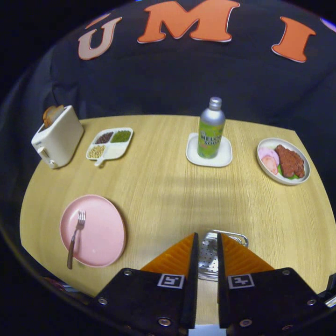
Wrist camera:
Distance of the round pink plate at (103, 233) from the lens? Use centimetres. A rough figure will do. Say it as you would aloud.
Thirty-one centimetres

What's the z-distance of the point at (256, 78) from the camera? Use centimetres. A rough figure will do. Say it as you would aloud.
Forty-one centimetres

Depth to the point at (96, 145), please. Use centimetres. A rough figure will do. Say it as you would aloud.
Fifty centimetres

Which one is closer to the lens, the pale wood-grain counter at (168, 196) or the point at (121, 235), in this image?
The point at (121, 235)

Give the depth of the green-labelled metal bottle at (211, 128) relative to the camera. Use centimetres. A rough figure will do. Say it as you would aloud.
Thirty-two centimetres

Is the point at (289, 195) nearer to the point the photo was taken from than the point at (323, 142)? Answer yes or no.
Yes

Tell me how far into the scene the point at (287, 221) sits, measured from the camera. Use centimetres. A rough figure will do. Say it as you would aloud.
Twenty-six centimetres

